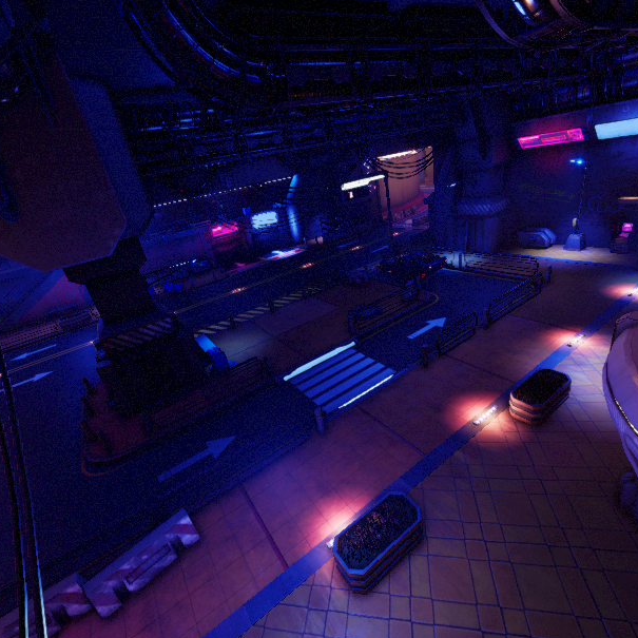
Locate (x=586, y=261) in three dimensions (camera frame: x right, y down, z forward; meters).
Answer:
(17.40, -3.76, 21.70)

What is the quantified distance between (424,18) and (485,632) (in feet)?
53.9

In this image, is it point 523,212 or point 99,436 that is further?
point 523,212

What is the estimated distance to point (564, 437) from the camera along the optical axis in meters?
10.1

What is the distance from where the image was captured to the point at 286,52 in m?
7.88

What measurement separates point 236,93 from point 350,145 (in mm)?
16522

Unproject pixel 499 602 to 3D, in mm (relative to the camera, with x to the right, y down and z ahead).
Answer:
(3713, 5833, 6865)

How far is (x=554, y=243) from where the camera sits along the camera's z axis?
990 inches

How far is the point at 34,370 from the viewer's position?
22521mm

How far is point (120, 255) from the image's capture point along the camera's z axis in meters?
14.1

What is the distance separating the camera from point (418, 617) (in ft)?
22.6

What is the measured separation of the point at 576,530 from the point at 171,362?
15.5 m

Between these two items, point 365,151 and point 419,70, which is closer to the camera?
point 419,70

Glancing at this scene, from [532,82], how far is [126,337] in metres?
20.2

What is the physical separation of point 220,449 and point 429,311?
1350cm

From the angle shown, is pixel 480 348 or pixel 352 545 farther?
pixel 480 348

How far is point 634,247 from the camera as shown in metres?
21.8

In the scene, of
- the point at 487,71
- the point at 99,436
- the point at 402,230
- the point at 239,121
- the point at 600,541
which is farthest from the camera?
the point at 402,230

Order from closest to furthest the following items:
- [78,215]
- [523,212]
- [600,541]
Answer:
1. [600,541]
2. [78,215]
3. [523,212]

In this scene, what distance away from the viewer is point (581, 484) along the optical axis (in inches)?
344

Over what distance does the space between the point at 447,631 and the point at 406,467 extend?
3.95 m

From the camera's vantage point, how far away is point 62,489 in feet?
40.4

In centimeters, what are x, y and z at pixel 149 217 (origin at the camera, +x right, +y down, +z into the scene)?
(-705, -421, 1415)
